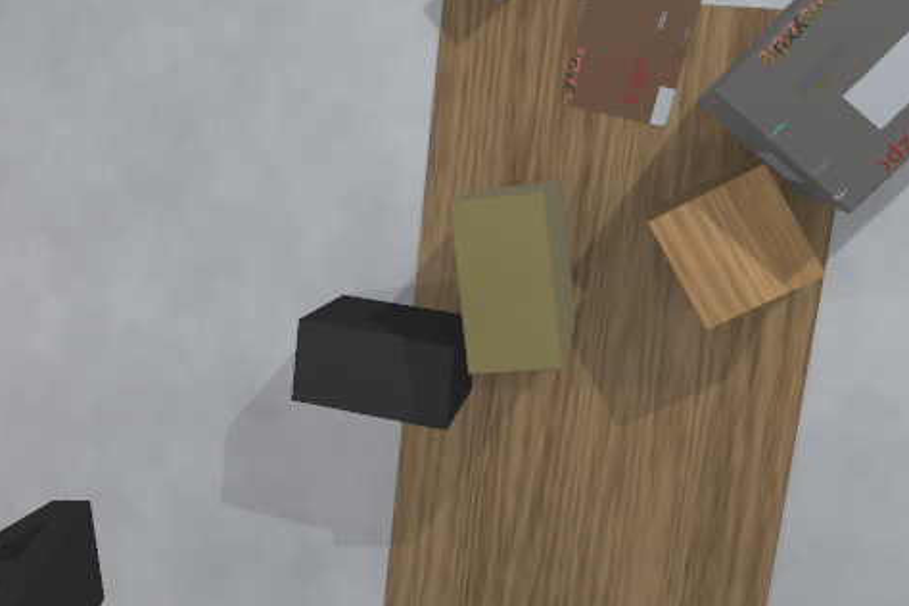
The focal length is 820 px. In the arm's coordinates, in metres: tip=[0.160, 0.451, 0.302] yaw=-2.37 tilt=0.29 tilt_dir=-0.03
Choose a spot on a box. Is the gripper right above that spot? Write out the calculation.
Box: pixel (514, 277)
Going straight down, the gripper lands at: (604, 232)
Offset right in the picture ≈ -0.033 m
Offset up in the picture ≈ -0.010 m
Picture right, in the arm's axes = (cos(yaw), sin(yaw)) = (cos(-2.37), sin(-2.37)) = (-0.717, -0.697)
Picture up, in the arm's axes = (-sin(yaw), cos(yaw)) = (0.697, -0.717)
Move = offset right × picture right + offset up × picture up = -0.033 × (-0.717, -0.697) + (-0.010) × (0.697, -0.717) = (0.017, 0.030) m
New position = tip + move = (0.160, 0.451) + (0.017, 0.030) = (0.177, 0.481) m
Length of the move = √(0.017² + 0.030²) = 0.034 m
Lined up (within 0.02 m)? 0.034 ≥ 0.02, so no
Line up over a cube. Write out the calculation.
Cube: pixel (733, 242)
Going straight down, the gripper lands at: (604, 232)
Offset right in the picture ≈ 0.057 m
Offset up in the picture ≈ 0.004 m
Picture right, in the arm's axes = (cos(yaw), sin(yaw)) = (cos(-2.37), sin(-2.37)) = (-0.717, -0.697)
Picture up, in the arm's axes = (-sin(yaw), cos(yaw)) = (0.697, -0.717)
Move = offset right × picture right + offset up × picture up = 0.057 × (-0.717, -0.697) + 0.004 × (0.697, -0.717) = (-0.038, -0.043) m
New position = tip + move = (0.160, 0.451) + (-0.038, -0.043) = (0.122, 0.408) m
Length of the move = √((-0.038)² + (-0.043)²) = 0.057 m
Lined up before the move (within 0.02 m)? 0.057 ≥ 0.02, so no
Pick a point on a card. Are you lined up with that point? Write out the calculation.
Card: pixel (635, 27)
Going straight down, the gripper lands at: (604, 232)
Offset right in the picture ≈ 0.011 m
Offset up in the picture ≈ 0.103 m
Picture right, in the arm's axes = (cos(yaw), sin(yaw)) = (cos(-2.37), sin(-2.37)) = (-0.717, -0.697)
Picture up, in the arm's axes = (-sin(yaw), cos(yaw)) = (0.697, -0.717)
Move = offset right × picture right + offset up × picture up = 0.011 × (-0.717, -0.697) + 0.103 × (0.697, -0.717) = (0.064, -0.082) m
New position = tip + move = (0.160, 0.451) + (0.064, -0.082) = (0.224, 0.369) m
Length of the move = √(0.064² + (-0.082)²) = 0.104 m
Lined up (within 0.02 m)? 0.104 ≥ 0.02, so no
